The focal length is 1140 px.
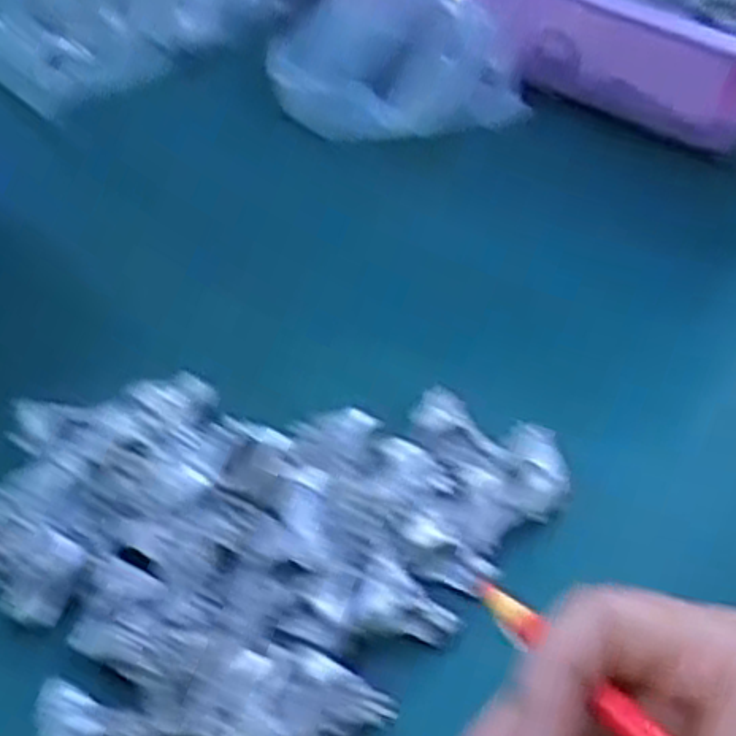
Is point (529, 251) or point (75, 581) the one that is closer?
point (75, 581)

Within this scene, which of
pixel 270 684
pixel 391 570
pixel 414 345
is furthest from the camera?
pixel 414 345

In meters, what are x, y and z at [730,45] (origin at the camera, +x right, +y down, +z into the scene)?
(0.162, -0.144, 0.528)

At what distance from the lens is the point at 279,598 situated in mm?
404

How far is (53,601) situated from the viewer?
404 millimetres

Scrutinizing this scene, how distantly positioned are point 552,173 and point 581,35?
0.07 meters

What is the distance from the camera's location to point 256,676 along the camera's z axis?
37.4 cm

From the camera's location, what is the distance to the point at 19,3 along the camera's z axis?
658 mm

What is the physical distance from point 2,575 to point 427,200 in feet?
0.95

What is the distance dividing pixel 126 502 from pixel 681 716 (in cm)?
21.5

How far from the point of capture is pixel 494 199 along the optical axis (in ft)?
1.92

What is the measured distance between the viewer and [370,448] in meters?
0.45

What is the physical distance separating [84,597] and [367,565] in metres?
0.10

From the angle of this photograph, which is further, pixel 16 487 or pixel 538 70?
pixel 538 70

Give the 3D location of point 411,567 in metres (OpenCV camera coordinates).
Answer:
(0.016, 0.074, 0.423)

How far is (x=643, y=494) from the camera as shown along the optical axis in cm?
53.8

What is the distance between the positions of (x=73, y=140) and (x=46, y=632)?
27.4 centimetres

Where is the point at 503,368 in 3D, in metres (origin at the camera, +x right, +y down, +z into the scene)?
(0.067, 0.001, 0.567)

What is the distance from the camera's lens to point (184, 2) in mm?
686

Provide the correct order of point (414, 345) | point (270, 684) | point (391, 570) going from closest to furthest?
point (270, 684) < point (391, 570) < point (414, 345)

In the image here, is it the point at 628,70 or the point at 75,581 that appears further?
the point at 628,70

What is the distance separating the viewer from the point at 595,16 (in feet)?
1.84

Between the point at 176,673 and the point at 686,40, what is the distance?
365 millimetres
